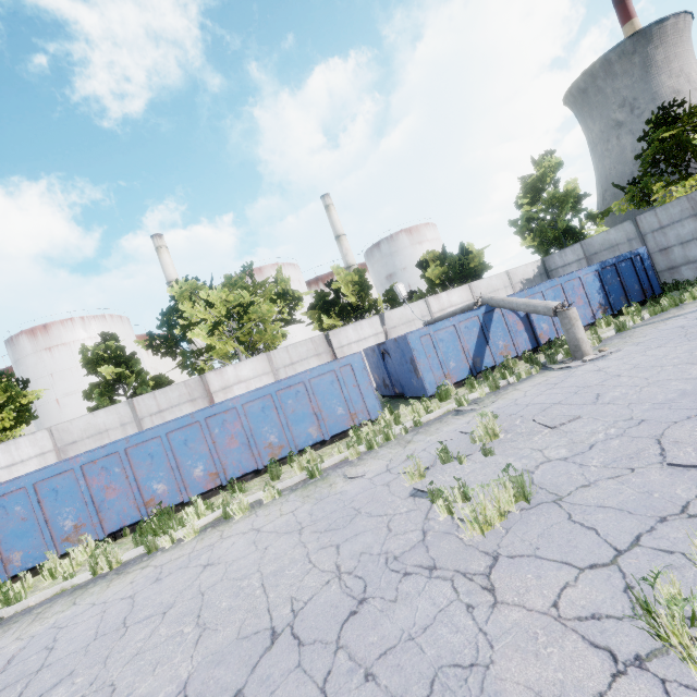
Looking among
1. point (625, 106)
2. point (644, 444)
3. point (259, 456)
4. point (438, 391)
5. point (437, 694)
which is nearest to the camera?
point (437, 694)

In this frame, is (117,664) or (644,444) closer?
(117,664)

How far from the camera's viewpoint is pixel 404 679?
259cm

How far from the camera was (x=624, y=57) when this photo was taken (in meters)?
74.3

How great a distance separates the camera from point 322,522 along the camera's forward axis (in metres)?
5.59

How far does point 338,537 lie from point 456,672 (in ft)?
8.66

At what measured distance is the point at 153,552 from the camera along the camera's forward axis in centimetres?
696

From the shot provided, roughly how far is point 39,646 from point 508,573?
6.50 metres

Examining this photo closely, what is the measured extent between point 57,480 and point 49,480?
0.16 meters

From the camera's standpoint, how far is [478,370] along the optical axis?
11758mm

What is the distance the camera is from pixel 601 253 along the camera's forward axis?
1869 cm

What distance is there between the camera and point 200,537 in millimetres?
6840

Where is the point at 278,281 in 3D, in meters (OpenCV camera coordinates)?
(-4.25, -4.06, 21.11)

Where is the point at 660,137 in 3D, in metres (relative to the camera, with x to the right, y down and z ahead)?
(16.49, -11.14, 18.42)

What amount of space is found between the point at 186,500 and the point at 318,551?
5800 mm

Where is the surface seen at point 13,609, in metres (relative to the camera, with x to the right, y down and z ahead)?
(-6.18, 4.82, 6.43)

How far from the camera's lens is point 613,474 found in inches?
161

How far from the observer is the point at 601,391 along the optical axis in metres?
6.78

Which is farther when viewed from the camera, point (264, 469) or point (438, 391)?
point (438, 391)

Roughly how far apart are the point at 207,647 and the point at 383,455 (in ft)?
15.3

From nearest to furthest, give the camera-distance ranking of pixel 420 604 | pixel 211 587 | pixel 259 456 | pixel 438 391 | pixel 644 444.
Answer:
pixel 420 604 < pixel 644 444 < pixel 211 587 < pixel 259 456 < pixel 438 391

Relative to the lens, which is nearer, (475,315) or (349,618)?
(349,618)

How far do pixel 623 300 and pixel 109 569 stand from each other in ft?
59.9
